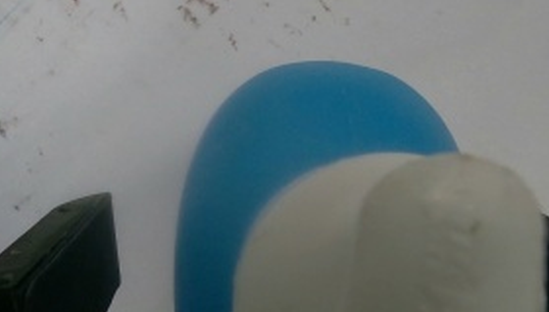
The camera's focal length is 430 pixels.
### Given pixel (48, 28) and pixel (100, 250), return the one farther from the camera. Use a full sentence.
Of pixel (48, 28) and pixel (100, 250), the one with the larger depth is pixel (48, 28).

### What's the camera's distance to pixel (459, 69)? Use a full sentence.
Pixel (459, 69) sits 0.245 meters from the camera.

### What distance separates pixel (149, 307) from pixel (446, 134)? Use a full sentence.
As the crow flies, pixel (149, 307) to pixel (446, 134) is 0.185 meters.

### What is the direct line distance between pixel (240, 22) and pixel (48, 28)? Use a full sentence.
Pixel (240, 22) and pixel (48, 28) sit about 0.102 meters from each other.

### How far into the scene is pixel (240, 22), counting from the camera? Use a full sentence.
Pixel (240, 22) has a depth from the camera of 0.233 meters.

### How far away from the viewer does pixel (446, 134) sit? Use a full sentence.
Pixel (446, 134) appears at a camera distance of 0.237 meters.

